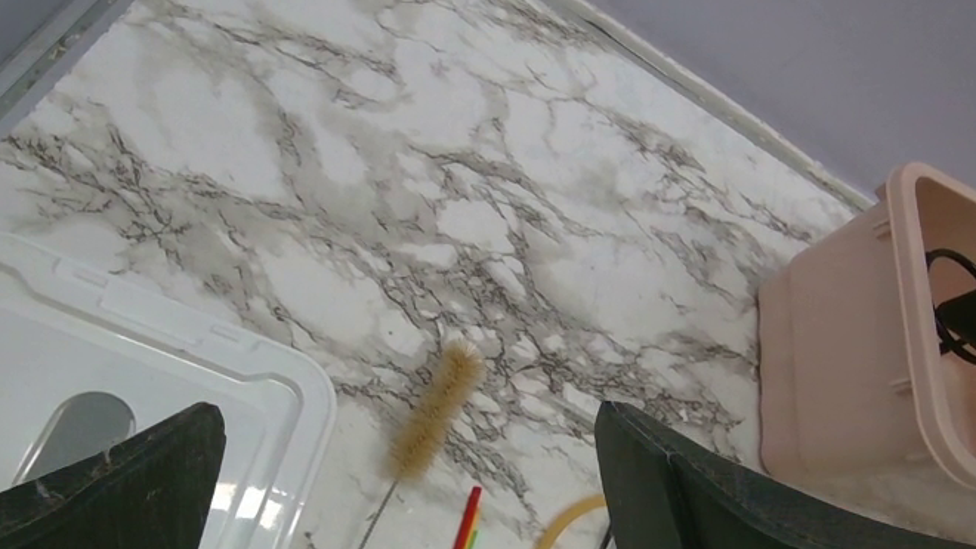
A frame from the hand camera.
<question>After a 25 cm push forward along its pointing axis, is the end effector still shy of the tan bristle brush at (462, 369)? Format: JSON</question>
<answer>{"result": false}</answer>
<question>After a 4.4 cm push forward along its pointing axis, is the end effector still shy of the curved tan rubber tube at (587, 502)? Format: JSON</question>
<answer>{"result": true}</answer>
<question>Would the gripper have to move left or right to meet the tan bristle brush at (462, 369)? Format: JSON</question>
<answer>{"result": "right"}</answer>
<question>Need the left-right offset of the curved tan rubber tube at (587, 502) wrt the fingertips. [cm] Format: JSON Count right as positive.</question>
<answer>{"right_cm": 10.0}</answer>
